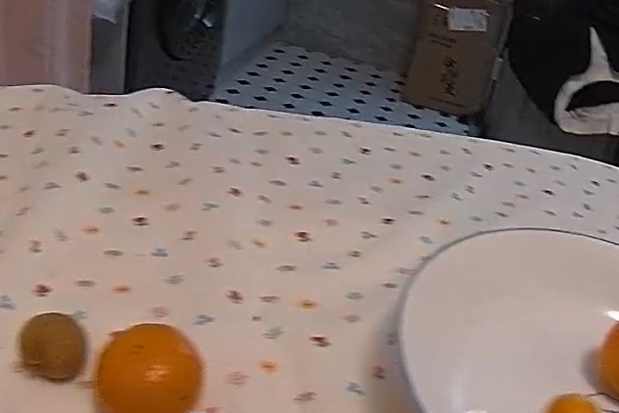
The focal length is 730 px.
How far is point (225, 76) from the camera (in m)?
2.361
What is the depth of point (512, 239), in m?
0.351
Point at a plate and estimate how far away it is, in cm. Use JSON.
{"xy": [506, 316], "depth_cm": 33.6}
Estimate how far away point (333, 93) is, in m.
2.479
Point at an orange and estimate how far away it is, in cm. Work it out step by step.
Location: (148, 370)
Endpoints: (96, 377), (201, 377)
Span in the image = 201 − 96 = 105 px
Real span ≈ 3.8 cm
Depth = focal length × real span / span in the image = 730 × 3.8 / 105 = 26.4 cm
